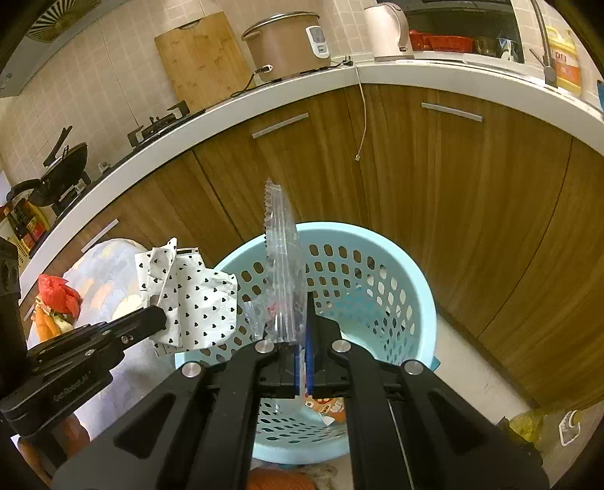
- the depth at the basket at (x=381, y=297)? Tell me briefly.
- 0.283 m, roughly.
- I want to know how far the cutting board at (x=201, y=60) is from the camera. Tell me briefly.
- The camera is 0.656 m from the cutting board at (x=201, y=60).
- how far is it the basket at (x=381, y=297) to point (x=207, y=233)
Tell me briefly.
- Straight line: 0.436 m.
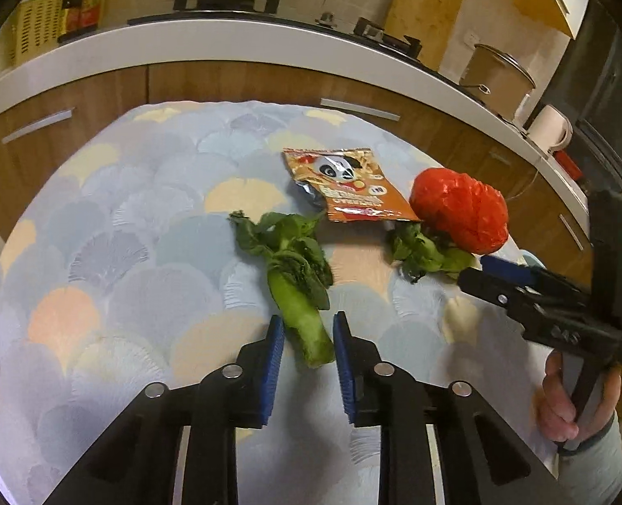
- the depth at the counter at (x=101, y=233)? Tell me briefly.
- 0.121 m, roughly.
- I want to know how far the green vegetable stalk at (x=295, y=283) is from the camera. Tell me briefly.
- The camera is 0.129 m from the green vegetable stalk at (x=295, y=283).
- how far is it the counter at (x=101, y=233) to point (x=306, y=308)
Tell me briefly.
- Straight line: 0.135 m.
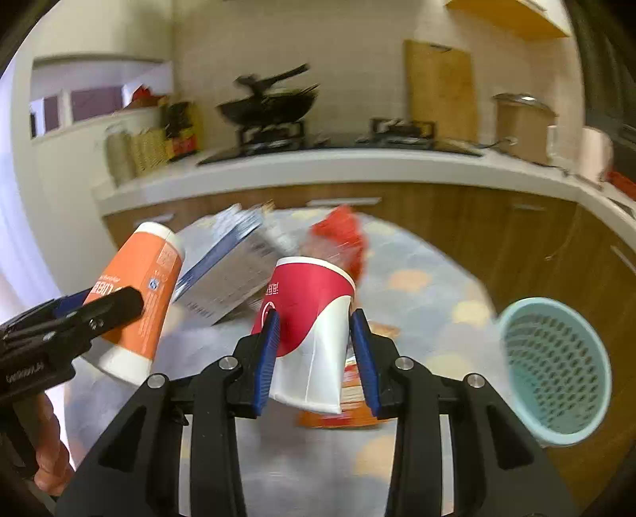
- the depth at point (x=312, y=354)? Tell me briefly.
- 0.105 m, roughly.
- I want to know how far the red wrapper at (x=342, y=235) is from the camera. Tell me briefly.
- The camera is 0.255 m from the red wrapper at (x=342, y=235).
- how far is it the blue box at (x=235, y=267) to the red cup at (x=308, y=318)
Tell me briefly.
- Straight line: 0.127 m.
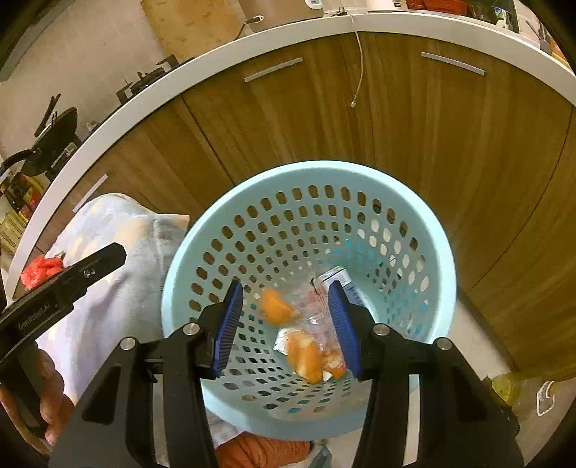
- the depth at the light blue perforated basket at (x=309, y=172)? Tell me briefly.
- 0.249 m, roughly.
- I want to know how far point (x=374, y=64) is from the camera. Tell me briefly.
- The camera is 0.404 m from point (x=374, y=64).
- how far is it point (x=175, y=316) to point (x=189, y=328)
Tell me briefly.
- Straight line: 0.140 m.
